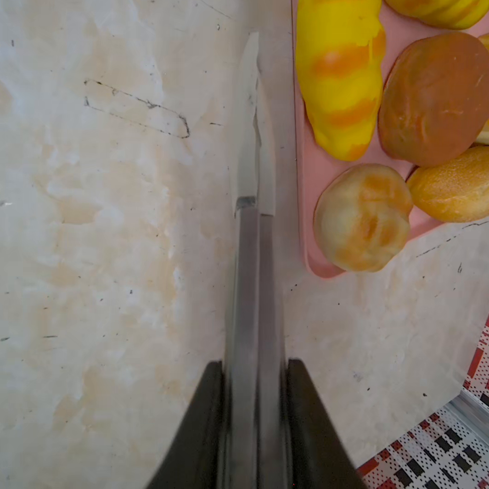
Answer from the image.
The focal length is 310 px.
Question: Asked to hand over the left-hand one of the two as seen in the picture, which would you give, the brown bun seen at column 441, row 90 or the small bun seen at column 364, row 205?
Answer: the small bun

Question: To crop away whatever lies beyond the brown bun seen at column 441, row 90, on the side opposite the small bun seen at column 364, row 205, which edge of the image would you trim, left or right?
Answer: right

Question: Suppose the photo is turned upside down. Does the small bun seen at column 364, row 205 end up nearer the bottom than the brown bun seen at column 441, row 90?
Answer: no

